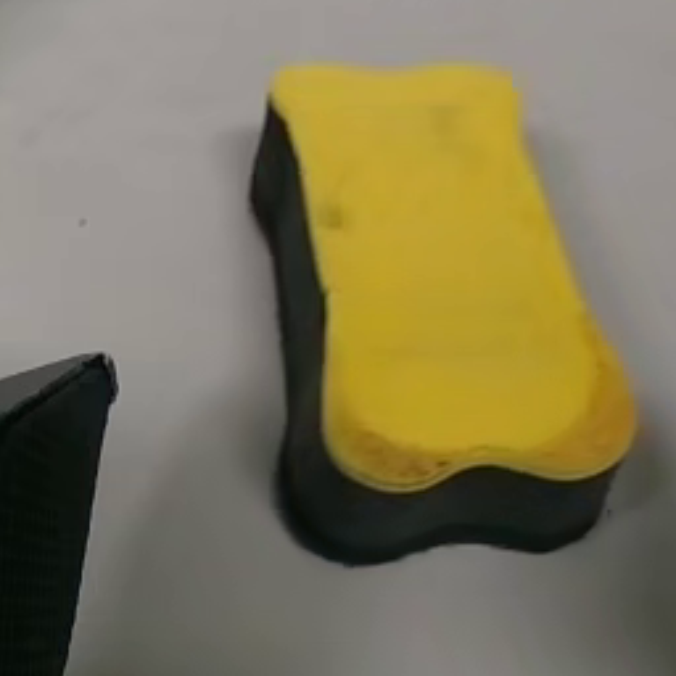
how wide would u say the eraser is
A: 3.6 centimeters
B: 8.7 centimeters
C: 5.6 centimeters
A
